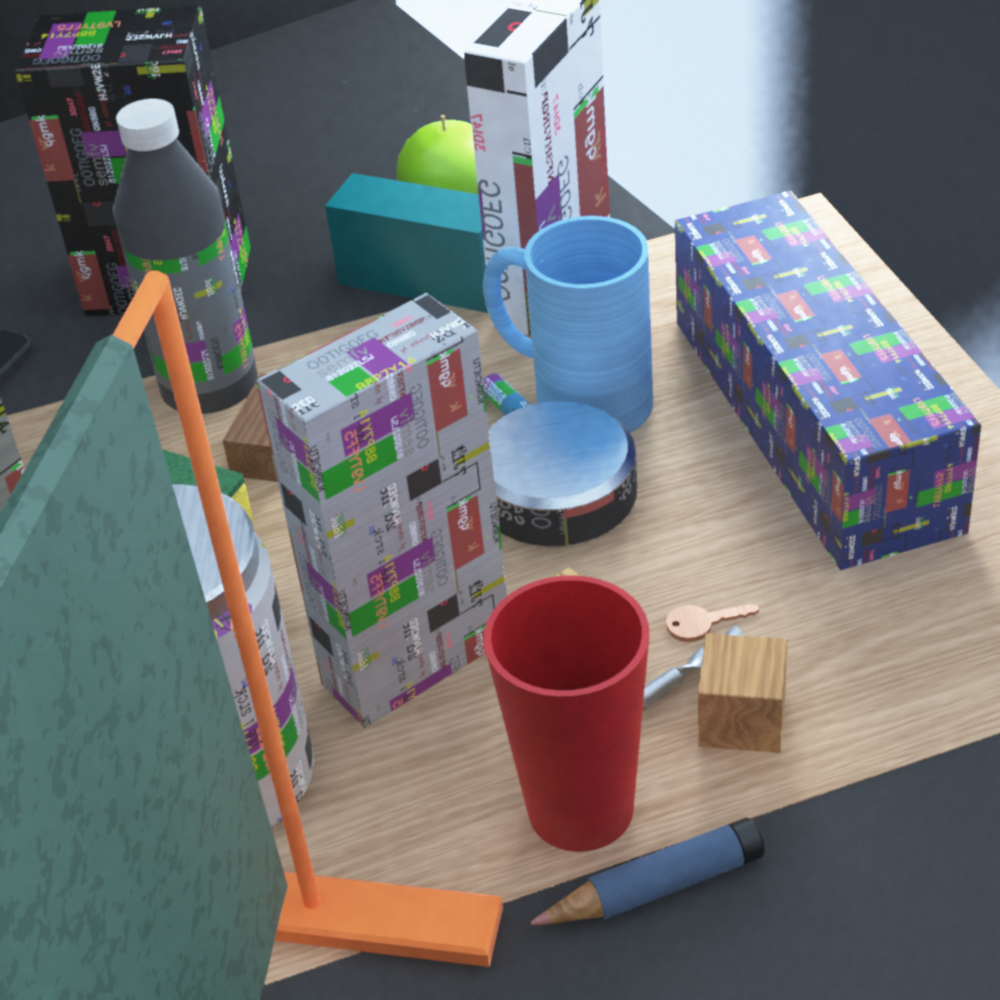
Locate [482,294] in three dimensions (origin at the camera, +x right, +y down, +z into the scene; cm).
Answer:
(-1.0, -12.3, 111.5)

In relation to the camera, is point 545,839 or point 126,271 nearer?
point 545,839

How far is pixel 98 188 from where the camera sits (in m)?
1.09

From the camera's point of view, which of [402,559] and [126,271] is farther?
[126,271]

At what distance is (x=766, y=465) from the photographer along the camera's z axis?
100.3 centimetres

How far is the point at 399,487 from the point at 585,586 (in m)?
0.09

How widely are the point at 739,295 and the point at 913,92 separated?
0.33 meters

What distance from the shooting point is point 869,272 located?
1123 mm

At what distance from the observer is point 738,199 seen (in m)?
1.50

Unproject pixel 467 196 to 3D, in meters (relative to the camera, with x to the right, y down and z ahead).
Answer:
(-0.019, -0.181, 1.114)

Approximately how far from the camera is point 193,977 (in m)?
0.63

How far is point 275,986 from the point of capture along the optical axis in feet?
2.58

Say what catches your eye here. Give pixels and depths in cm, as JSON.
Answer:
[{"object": "cup", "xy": [572, 728], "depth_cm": 75.6}, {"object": "box", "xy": [537, 128], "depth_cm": 101.0}]

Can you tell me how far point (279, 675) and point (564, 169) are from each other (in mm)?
387

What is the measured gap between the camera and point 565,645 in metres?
0.81

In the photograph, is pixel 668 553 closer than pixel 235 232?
Yes

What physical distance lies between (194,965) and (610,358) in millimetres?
459

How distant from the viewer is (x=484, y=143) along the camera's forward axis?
102.3 cm
